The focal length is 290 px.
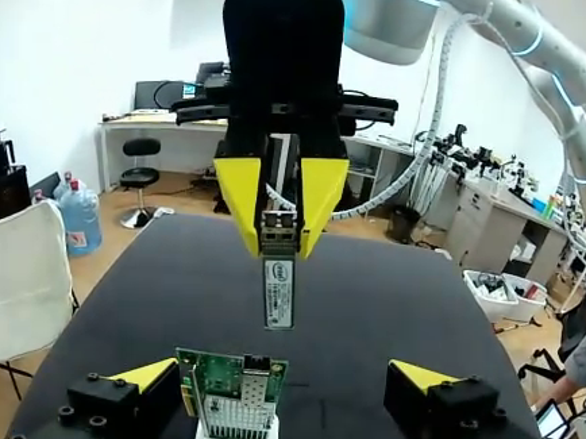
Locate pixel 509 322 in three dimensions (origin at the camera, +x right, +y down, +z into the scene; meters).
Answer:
(1.625, 0.682, 1.551)

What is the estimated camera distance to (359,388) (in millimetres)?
285

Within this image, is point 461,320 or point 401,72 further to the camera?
point 401,72

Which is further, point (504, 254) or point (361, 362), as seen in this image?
point (504, 254)

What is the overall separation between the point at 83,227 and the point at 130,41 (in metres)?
2.089

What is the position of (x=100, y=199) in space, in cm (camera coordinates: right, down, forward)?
(-184.9, -26.2, 230.2)

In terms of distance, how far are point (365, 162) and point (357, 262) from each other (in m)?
2.326

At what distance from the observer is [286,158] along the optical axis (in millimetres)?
2302

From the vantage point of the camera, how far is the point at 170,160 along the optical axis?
286.9 cm

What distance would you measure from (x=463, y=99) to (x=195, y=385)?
3253 millimetres

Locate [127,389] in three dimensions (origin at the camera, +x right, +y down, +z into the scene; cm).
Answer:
(-4.7, 4.6, 5.9)

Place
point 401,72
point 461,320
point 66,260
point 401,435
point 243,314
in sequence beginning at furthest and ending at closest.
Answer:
point 401,72
point 66,260
point 461,320
point 243,314
point 401,435

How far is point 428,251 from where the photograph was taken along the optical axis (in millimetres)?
618

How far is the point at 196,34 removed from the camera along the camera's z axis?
2390mm

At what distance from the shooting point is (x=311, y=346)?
0.337 m

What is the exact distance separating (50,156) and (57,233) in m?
1.397

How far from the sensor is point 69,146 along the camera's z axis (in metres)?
1.786

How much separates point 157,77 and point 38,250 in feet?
8.323

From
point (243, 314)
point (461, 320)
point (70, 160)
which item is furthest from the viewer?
point (70, 160)

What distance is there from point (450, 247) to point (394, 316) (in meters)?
1.815

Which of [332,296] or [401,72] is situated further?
[401,72]

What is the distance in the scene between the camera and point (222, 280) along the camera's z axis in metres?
0.429

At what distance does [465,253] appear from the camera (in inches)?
67.43
